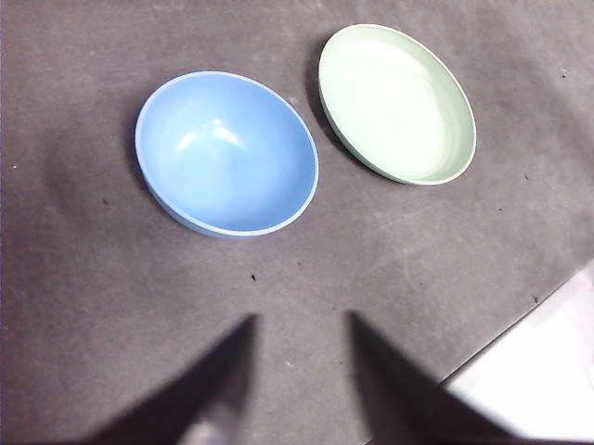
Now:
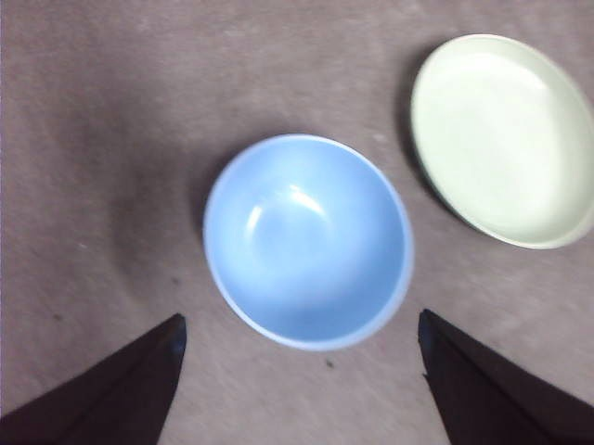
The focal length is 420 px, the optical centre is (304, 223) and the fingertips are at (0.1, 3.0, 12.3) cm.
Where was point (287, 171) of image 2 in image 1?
[210, 105]
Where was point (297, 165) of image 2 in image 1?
[220, 100]
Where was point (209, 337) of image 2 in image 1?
[140, 252]
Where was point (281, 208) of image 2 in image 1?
[206, 139]
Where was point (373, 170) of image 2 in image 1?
[286, 105]
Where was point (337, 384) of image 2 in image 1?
[260, 292]
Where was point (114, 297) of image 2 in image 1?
[45, 212]
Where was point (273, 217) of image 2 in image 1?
[198, 146]
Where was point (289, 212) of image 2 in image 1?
[212, 143]
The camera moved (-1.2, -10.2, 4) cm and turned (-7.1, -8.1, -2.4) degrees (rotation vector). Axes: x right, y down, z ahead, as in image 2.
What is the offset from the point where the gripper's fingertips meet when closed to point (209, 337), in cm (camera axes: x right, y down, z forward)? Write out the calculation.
In image 1: (140, 252)
Lens distortion: small
With the camera's turn undone = (140, 252) rotated by (7.1, 8.1, 2.4) degrees = (205, 194)
Shift in y = 194 - 337 = -143 px
Pixels from centre = 194 - 223 = -29 px
Depth = (focal length * move down - pixels from centre * move ahead) / shift = (420 * (-10.2) - (-29) * 4) / (-143) = (-4284 - (-116)) / (-143) = -4168 / (-143) = 29.1 cm
Right of the camera = (x - centre x) * depth / focal length = (209 - 304) * 29.1 / 420 = -6.6 cm
Down from the camera = (y - centre y) * depth / focal length = (337 - 223) * 29.1 / 420 = 7.9 cm
From the fingertips = (right, down, depth) - fingertips = (-6.6, 7.9, 29.1) - (0.1, 3.0, 12.3) = (-6.7, 4.9, 16.8) cm
If I closed now, would that point be between the fingertips? no
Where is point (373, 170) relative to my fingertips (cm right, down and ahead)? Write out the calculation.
In image 1: (286, 105)
Lens distortion: small
With the camera's turn undone = (286, 105) rotated by (7.1, 8.1, 2.4) degrees = (352, 46)
Shift in y = 46 - 170 = -124 px
Pixels from centre = 46 - 223 = -177 px
Depth = (focal length * move down - pixels from centre * move ahead) / shift = (420 * (-10.2) - (-177) * 4) / (-124) = (-4284 - (-708)) / (-124) = -3576 / (-124) = 28.8 cm
Right of the camera = (x - centre x) * depth / focal length = (373 - 304) * 28.8 / 420 = 4.7 cm
Down from the camera = (y - centre y) * depth / focal length = (170 - 223) * 28.8 / 420 = -3.6 cm
From the fingertips = (right, down, depth) - fingertips = (4.7, -3.6, 28.8) - (0.1, 3.0, 12.3) = (4.6, -6.6, 16.5) cm
If I closed now, would that point be between the fingertips? no
